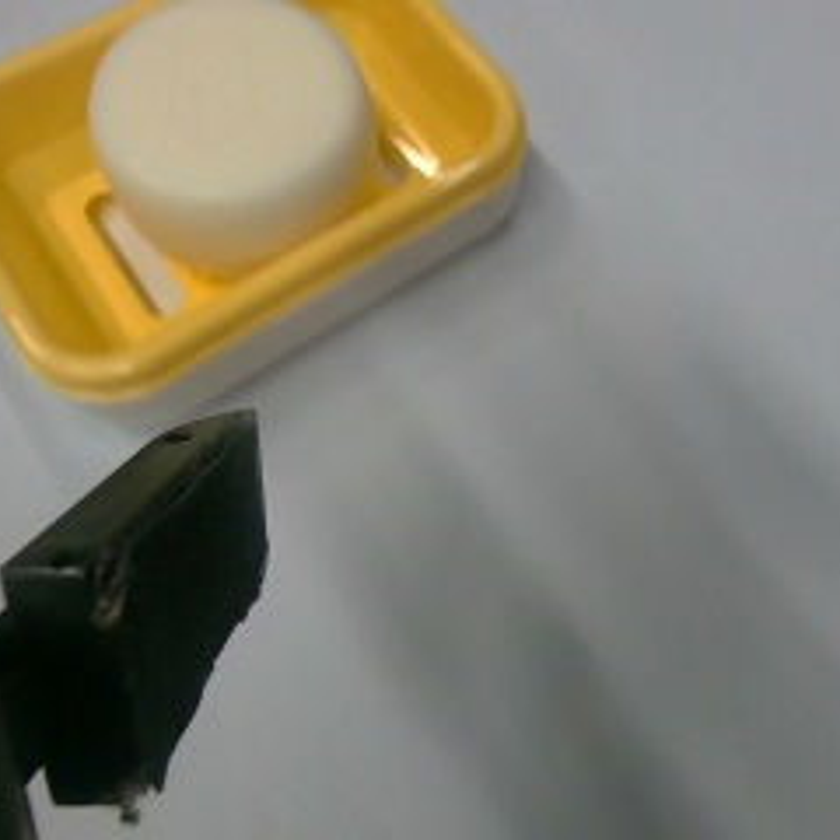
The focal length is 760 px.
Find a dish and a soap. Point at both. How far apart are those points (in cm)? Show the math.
Dish: pixel (12, 316), depth ≈ 16.2 cm
Soap: pixel (232, 124), depth ≈ 16.8 cm
Difference across the image ≈ 6.3 cm
Depth difference = 16.8 - 16.2 = 0.6 cm
Distance = √(difference across the image² + depth difference²) = √(6.3² + 0.6²) = 6.3 cm
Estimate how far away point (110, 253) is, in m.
0.197
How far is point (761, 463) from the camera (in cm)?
19.9
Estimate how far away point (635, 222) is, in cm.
22.1
